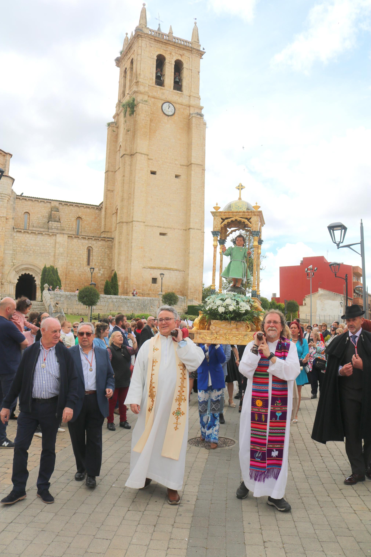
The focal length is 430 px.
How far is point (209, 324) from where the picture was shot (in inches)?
294

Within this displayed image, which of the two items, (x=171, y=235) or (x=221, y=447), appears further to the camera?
(x=171, y=235)

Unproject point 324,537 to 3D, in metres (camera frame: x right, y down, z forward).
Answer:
(1.22, 2.28, 3.78)

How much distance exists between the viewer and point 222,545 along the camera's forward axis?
3.64m

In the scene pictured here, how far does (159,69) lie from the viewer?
133 ft

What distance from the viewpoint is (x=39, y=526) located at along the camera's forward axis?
385cm

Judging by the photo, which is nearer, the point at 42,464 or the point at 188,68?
the point at 42,464

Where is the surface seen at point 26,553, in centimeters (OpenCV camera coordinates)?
(-127, 219, 342)

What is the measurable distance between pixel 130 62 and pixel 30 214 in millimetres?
17271

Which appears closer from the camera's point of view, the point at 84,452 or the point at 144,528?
the point at 144,528

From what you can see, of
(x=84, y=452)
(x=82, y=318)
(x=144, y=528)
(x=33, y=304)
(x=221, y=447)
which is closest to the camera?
(x=144, y=528)

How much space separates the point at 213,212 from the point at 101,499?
267 inches

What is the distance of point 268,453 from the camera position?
4430 mm

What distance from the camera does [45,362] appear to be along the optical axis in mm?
4469

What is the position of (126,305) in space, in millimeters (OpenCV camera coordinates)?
(-4373, 1956, 31609)

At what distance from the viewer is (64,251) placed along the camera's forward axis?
3716 cm

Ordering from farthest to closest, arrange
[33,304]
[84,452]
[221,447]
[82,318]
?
1. [33,304]
2. [82,318]
3. [221,447]
4. [84,452]

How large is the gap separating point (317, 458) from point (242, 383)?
8.01ft

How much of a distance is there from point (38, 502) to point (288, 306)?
3323 cm

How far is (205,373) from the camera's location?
6.82m

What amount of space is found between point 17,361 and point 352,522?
177 inches

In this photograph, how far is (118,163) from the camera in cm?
4006

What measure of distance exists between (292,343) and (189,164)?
36.0m
